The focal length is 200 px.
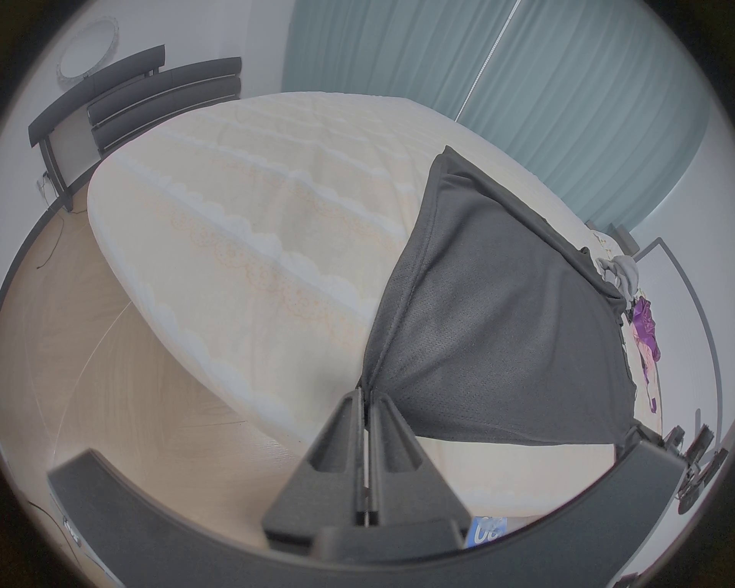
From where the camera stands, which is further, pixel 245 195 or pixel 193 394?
pixel 193 394

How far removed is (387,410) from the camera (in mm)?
71

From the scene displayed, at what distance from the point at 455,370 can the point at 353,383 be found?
6.1 centimetres

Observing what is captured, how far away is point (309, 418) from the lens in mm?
86

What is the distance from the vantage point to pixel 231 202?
0.126m

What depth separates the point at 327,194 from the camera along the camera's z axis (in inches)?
6.21

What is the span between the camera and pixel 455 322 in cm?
12.2

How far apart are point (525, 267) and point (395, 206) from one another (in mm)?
160

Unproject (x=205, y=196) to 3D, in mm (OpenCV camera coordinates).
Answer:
(-129, -78, 122)

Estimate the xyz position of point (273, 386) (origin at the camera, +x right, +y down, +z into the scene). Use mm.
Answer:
(-46, 46, 88)

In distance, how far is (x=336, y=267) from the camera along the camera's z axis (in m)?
0.125

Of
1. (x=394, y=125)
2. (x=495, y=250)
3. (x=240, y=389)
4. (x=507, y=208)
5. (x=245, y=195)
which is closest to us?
(x=240, y=389)

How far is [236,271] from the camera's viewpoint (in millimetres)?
105

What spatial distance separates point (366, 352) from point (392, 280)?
0.049 meters

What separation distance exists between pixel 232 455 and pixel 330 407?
0.487 m

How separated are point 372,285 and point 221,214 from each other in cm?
12.1

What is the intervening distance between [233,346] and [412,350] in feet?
0.318

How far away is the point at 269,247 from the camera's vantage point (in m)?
0.117

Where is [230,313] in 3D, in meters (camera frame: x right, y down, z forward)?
(-0.075, 0.010, 0.095)

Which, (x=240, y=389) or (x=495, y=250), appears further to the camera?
(x=495, y=250)

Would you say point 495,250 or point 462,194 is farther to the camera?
point 462,194

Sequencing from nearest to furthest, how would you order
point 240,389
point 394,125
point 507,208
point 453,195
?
point 240,389
point 453,195
point 507,208
point 394,125

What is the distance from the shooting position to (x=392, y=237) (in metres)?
0.153
